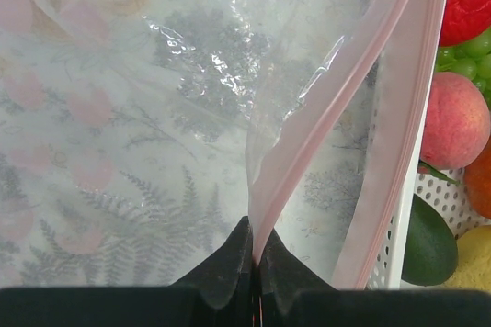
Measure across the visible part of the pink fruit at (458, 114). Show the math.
True size ≈ 6.0 cm
Edge pixels: (450, 168), (465, 78)
Size in pixels = sqrt((465 - 450)^2 + (168 - 78)^2) = 91 px
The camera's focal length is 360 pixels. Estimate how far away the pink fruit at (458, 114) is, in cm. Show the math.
Distance = focal length * true size / size in pixels = 360 * 6.0 / 91 = 23.7 cm
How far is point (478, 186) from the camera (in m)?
0.305
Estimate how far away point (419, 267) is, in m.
0.277
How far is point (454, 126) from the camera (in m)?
0.231
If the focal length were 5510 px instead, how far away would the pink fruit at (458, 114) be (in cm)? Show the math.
Distance = focal length * true size / size in pixels = 5510 * 6.0 / 91 = 363.3 cm
